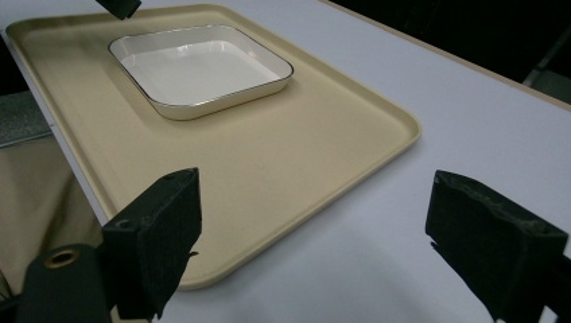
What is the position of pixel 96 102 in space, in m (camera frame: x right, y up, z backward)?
(-0.167, 0.052, -0.258)

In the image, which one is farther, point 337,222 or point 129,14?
point 129,14

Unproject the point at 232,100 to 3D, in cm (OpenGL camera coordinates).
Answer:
(-4.9, 5.7, -27.3)

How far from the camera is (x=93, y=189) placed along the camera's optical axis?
176 mm

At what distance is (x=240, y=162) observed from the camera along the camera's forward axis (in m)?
0.228

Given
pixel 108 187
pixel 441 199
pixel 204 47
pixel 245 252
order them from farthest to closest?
pixel 204 47 > pixel 108 187 > pixel 245 252 > pixel 441 199

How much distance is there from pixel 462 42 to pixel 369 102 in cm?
203.1

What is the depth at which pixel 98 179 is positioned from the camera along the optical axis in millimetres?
195

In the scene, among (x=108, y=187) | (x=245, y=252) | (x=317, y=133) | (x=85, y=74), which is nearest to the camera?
(x=245, y=252)

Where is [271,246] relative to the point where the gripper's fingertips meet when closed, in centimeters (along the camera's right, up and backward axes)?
(-1.7, -4.7, -6.9)

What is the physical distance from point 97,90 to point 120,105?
0.113ft

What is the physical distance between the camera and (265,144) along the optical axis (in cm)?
24.6

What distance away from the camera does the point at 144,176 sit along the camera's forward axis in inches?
8.07

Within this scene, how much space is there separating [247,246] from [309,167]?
0.275 ft

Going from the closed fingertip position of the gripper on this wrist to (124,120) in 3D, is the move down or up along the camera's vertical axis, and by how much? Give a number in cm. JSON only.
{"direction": "up", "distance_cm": 4.1}

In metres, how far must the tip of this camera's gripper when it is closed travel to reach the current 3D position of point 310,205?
0.097

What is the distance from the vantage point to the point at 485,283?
0.076 m

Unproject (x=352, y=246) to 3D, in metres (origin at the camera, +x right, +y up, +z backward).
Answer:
(0.043, -0.055, -0.189)

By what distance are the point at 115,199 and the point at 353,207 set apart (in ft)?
0.528

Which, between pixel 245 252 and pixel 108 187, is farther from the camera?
pixel 108 187

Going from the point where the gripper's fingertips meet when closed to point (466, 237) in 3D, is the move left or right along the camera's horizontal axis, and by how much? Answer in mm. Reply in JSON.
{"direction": "right", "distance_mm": 42}

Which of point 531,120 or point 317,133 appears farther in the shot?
point 531,120

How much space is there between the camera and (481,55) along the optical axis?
72.28 inches

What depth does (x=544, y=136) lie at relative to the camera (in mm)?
322

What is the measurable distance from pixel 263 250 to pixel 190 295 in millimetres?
47

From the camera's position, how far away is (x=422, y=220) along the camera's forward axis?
21.2cm

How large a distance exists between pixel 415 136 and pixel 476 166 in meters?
0.062
